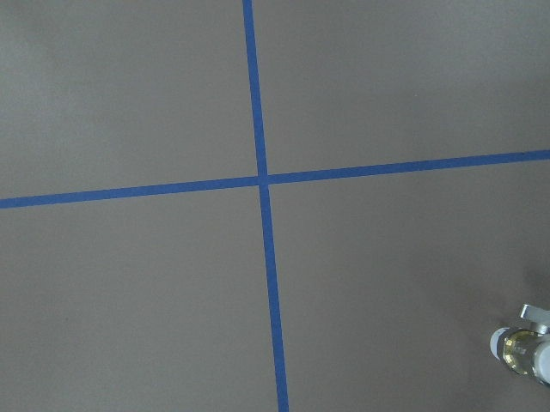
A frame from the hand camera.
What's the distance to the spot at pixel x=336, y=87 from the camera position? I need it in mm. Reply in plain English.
The z-distance from the camera to the spot at pixel x=336, y=87 is 444 millimeters.
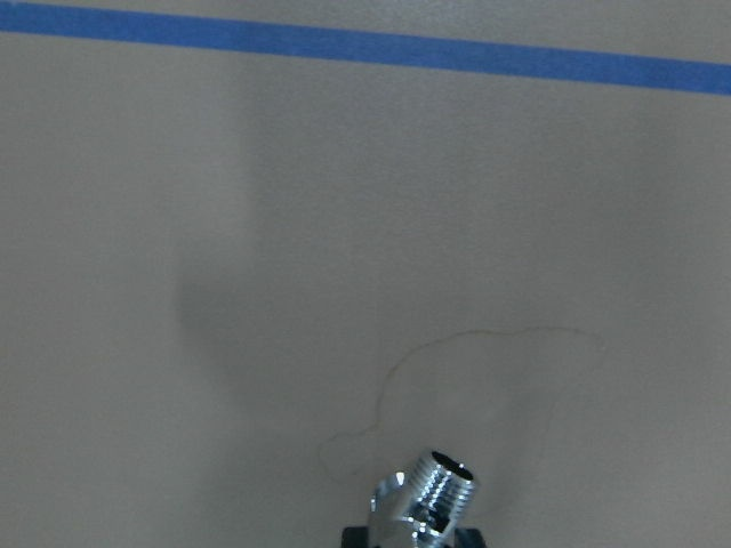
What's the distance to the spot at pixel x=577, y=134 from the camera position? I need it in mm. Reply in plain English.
The z-distance from the camera to the spot at pixel x=577, y=134 is 182 millimeters.
